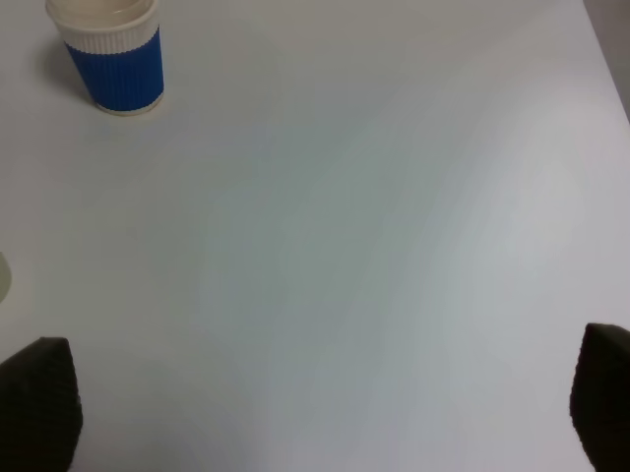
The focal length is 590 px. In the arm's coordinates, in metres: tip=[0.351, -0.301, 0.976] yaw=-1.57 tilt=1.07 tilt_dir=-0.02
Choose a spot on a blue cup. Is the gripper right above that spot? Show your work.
Blue cup: at (109, 54)
Going straight down, the gripper lands: below the image
Error right in the image ≈ -0.138 m
Error up in the image ≈ 0.310 m
Image right, in the arm's axes = (cos(yaw), sin(yaw)) = (cos(-1.57), sin(-1.57)) = (0.001, -1.000)
Image up, in the arm's axes = (-sin(yaw), cos(yaw)) = (1.000, 0.001)
Move = error right · image right + error up · image up = -0.138 · (0.001, -1.000) + 0.310 · (1.000, 0.001) = (0.310, 0.138) m
Target = tip + move = (0.351, -0.301) + (0.310, 0.138) = (0.661, -0.163) m
Distance to move = √(0.310² + 0.138²) = 0.339 m
Lined up (within 0.02 m)? 0.339 ≥ 0.02, so no
